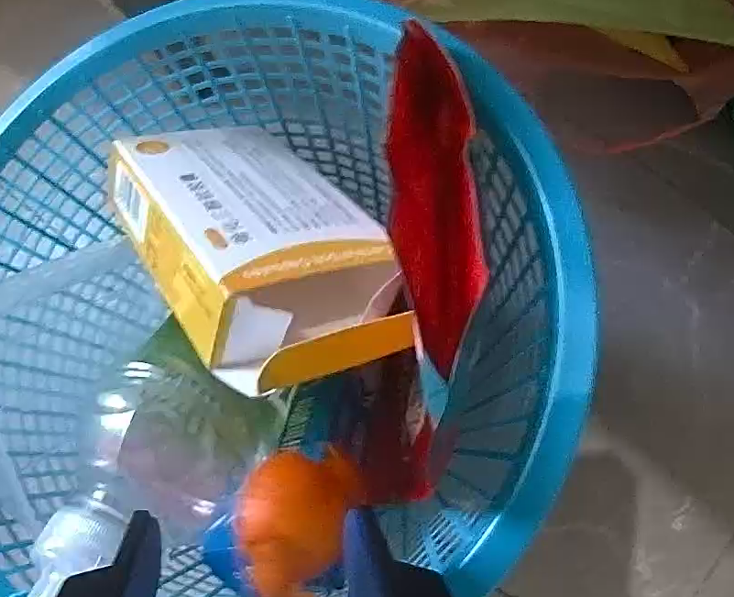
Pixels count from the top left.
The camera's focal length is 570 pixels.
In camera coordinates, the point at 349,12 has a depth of 19.6 centimeters.
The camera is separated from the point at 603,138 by 36.4 centimeters.
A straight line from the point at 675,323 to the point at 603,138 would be 13.2 centimeters long.
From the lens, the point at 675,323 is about 34.8 centimeters away.
